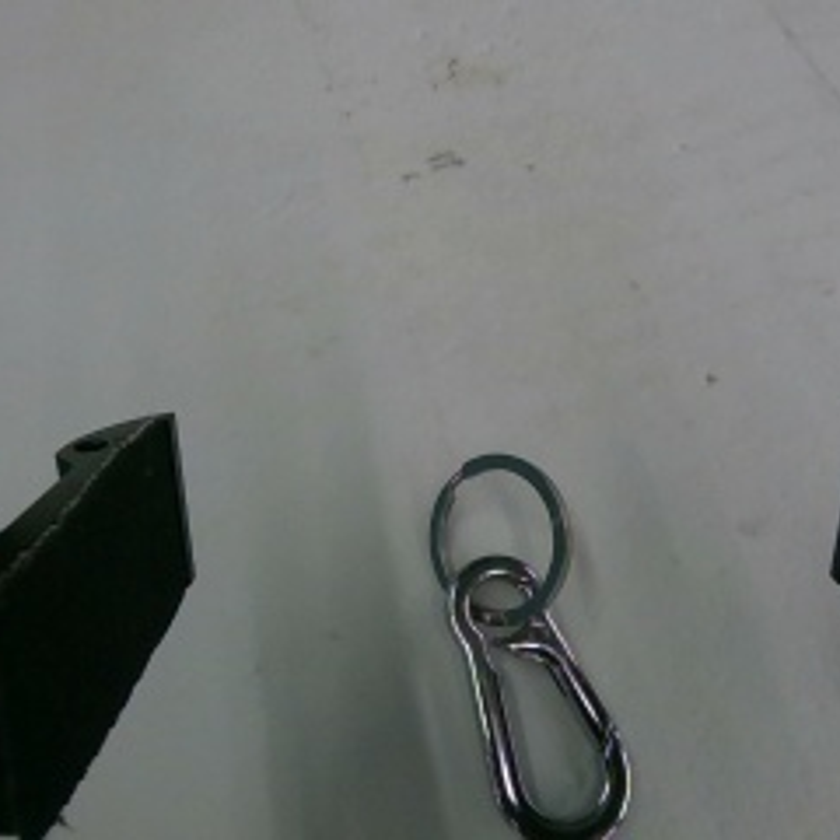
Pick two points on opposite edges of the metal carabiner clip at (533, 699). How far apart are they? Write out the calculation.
True span ≈ 1.9 cm
Endpoints: (480, 715), (588, 684)
Apparent span = √((588 - 480)² + (715 - 684)²) = 112 px
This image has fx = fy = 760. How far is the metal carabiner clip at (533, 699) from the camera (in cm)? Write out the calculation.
Distance = focal length · true span / apparent span = 760 · 1.9 / 112 = 12.9 cm
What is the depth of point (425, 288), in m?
0.171
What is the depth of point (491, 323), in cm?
16.6
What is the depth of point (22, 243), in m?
0.186
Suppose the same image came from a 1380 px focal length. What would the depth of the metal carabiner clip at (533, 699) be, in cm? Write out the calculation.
Distance = focal length · true span / apparent span = 1380 · 1.9 / 112 = 23.4 cm
